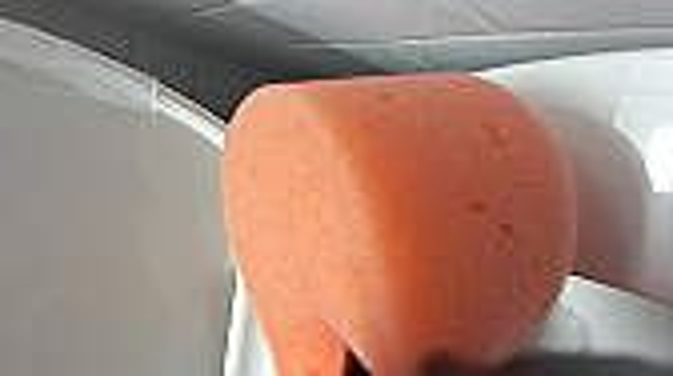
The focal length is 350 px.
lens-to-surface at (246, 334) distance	26.8 centimetres.
